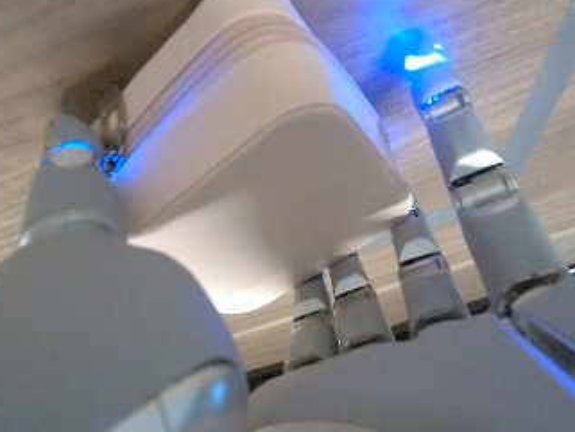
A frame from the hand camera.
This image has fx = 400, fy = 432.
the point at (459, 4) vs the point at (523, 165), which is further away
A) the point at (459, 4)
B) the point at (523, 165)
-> B
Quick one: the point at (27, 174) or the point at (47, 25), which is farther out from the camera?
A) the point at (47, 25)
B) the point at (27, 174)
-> B
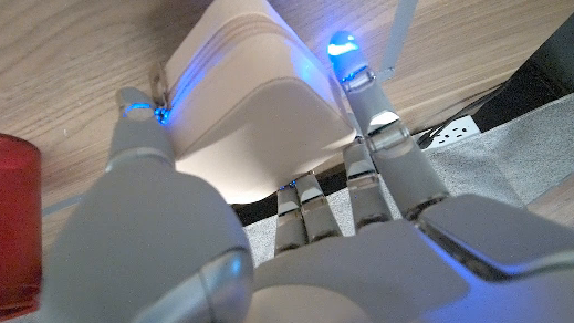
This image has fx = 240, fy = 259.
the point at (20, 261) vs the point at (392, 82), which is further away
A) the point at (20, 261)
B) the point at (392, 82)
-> B
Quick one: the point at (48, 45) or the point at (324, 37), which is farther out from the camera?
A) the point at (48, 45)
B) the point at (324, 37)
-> B
